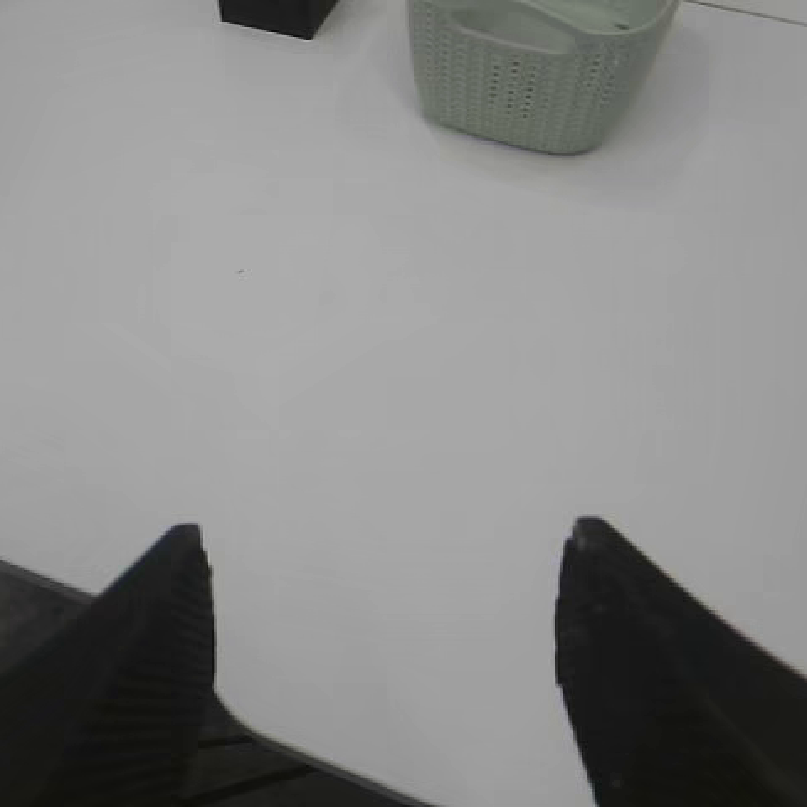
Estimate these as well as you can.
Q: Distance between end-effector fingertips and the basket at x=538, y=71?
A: 40.1 centimeters
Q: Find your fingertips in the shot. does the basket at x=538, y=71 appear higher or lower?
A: higher
